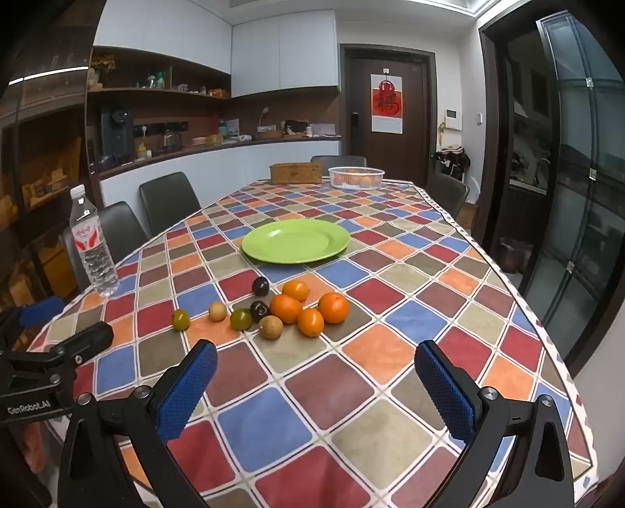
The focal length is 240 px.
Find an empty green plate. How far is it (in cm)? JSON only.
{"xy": [295, 240], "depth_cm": 51.3}
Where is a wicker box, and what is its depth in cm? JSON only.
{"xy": [295, 172], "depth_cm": 111.2}
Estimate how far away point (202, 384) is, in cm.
8.7
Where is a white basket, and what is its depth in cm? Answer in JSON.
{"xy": [355, 177], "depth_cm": 96.2}
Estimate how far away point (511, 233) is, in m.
1.674
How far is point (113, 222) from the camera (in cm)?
71.6
